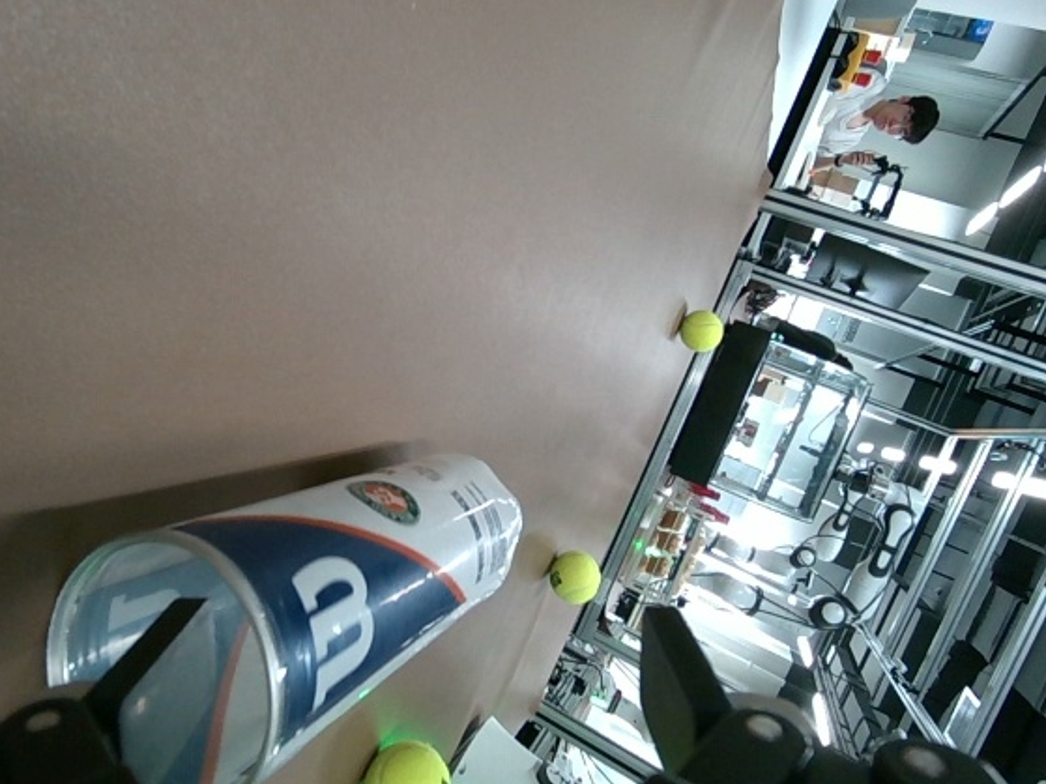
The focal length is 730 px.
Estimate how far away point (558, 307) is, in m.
0.512
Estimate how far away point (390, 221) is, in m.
0.272
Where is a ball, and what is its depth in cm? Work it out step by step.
Location: (406, 779)
Edges: (365, 776), (448, 776)
Span in pixels = 448 − 365 = 83 px
Actual span ≈ 6.1 cm
Distance = focal length × actual span ÷ span in pixels = 730 × 6.1 ÷ 83 = 53.7 cm
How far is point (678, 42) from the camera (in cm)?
52.2
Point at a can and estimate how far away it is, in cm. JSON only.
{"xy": [328, 582], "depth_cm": 21.1}
